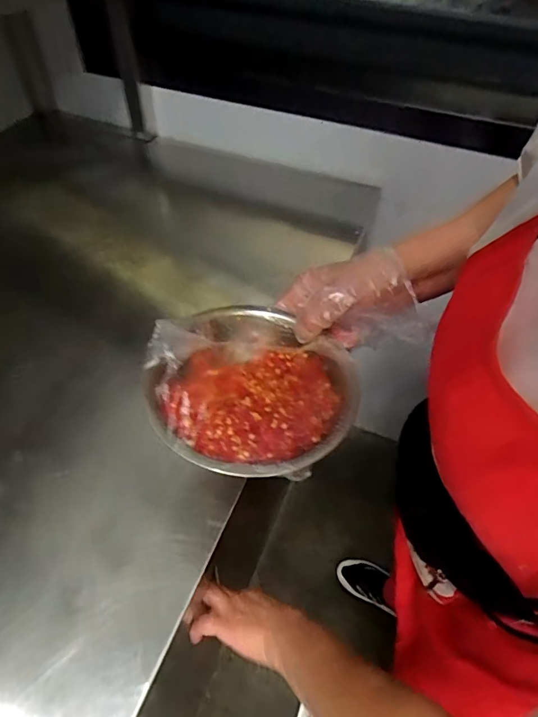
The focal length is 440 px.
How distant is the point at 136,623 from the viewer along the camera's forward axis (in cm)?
36.0

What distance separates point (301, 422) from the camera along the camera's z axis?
322 mm

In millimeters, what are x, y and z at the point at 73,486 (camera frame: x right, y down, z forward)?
(-193, 126, 431)

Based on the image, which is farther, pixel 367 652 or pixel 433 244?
pixel 367 652

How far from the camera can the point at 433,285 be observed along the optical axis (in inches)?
15.18

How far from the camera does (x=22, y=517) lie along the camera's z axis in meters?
0.402

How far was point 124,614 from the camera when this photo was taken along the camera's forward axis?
362 mm

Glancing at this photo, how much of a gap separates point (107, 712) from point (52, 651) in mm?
62

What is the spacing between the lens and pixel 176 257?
3.311 feet

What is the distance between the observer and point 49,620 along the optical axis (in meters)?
0.351

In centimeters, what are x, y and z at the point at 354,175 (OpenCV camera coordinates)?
(19.9, -42.7, 101.9)

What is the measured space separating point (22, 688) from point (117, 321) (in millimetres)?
870

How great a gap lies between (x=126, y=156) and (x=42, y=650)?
2.444 feet

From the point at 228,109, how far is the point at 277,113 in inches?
3.66

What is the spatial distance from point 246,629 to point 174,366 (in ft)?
0.956

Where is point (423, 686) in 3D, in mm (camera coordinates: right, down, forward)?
(199, 423, 562)

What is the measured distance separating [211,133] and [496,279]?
2.493 feet

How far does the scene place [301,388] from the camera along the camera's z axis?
34.7 centimetres

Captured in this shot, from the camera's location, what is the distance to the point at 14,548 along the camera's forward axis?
38.3cm

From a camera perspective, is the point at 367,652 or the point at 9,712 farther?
the point at 367,652

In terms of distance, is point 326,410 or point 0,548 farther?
point 0,548

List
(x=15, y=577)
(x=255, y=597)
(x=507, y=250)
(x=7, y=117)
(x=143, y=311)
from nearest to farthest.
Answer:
(x=507, y=250), (x=15, y=577), (x=255, y=597), (x=7, y=117), (x=143, y=311)

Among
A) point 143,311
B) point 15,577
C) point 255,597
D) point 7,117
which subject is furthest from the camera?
point 143,311
